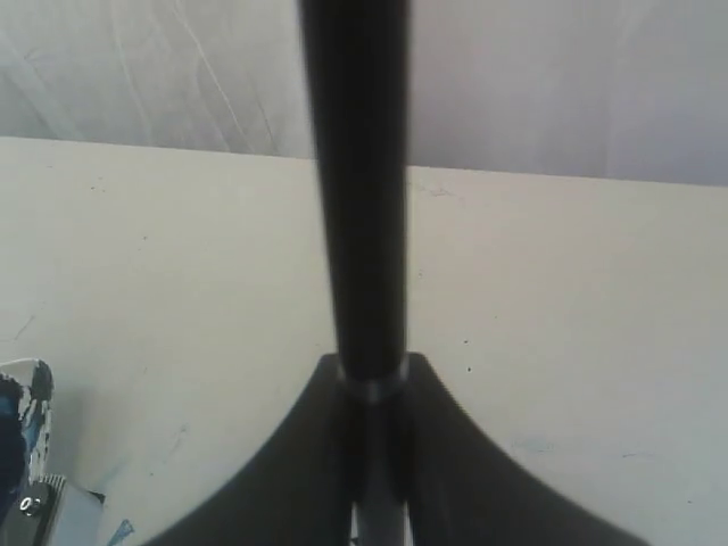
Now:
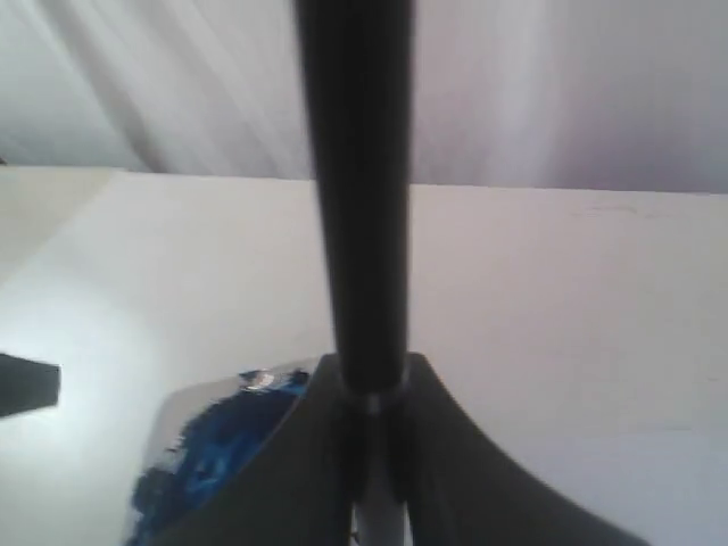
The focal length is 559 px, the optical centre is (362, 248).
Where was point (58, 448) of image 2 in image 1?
out of view
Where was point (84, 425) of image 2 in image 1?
out of view
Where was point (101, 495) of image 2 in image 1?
out of view
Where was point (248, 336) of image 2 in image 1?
out of view
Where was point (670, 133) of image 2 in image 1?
[455, 103]
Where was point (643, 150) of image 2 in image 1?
[430, 120]
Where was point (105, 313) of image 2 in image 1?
out of view
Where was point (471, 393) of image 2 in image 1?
[219, 393]
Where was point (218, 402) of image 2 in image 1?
out of view
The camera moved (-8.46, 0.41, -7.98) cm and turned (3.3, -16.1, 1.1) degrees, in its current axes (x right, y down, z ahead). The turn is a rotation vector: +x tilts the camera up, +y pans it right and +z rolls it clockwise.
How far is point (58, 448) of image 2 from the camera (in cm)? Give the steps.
In image 1: out of view, so can't triangulate
Depth: about 71.2 cm
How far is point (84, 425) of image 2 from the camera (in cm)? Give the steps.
In image 1: out of view, so can't triangulate
Depth: about 72.0 cm
